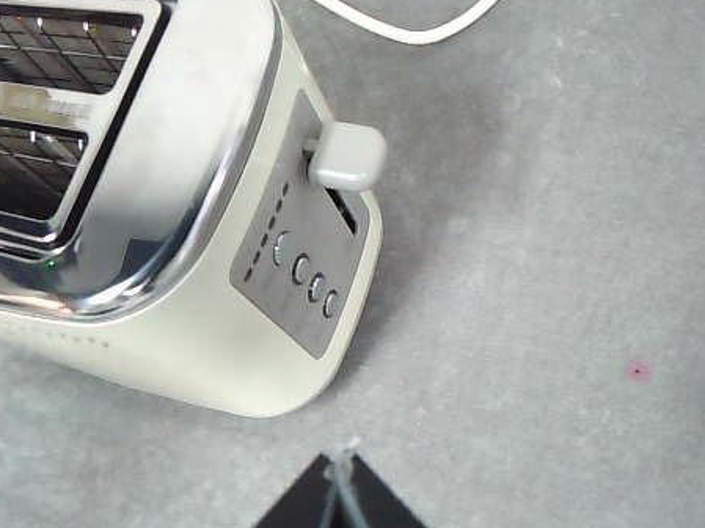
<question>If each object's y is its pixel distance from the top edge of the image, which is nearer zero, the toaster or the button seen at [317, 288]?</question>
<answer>The toaster.</answer>
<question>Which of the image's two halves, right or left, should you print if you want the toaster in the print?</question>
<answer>Left.</answer>
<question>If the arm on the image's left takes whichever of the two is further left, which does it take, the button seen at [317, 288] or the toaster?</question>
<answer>The toaster.</answer>
